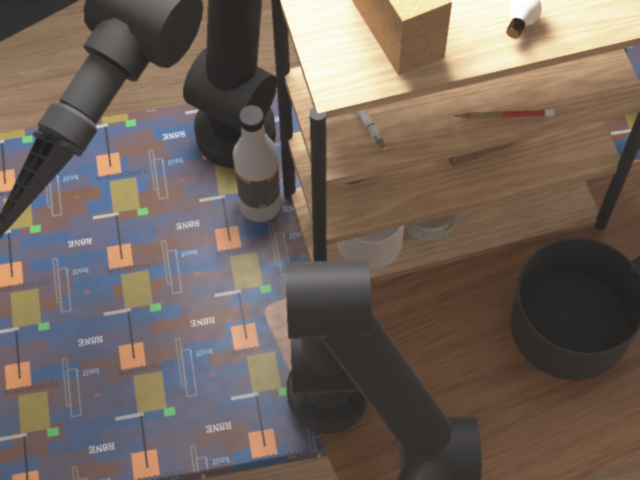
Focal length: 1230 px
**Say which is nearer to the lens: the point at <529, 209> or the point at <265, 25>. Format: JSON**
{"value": "point at <529, 209>"}

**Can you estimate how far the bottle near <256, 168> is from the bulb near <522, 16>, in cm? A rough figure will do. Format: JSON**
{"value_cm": 46}

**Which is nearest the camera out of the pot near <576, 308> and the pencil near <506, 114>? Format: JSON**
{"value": "pencil"}

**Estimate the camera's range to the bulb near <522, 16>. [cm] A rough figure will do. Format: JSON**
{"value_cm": 134}

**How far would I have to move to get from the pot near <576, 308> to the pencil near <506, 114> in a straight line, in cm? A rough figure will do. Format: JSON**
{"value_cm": 36}

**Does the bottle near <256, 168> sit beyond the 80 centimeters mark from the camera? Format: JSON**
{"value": true}

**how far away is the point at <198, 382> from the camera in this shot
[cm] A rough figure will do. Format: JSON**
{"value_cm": 166}

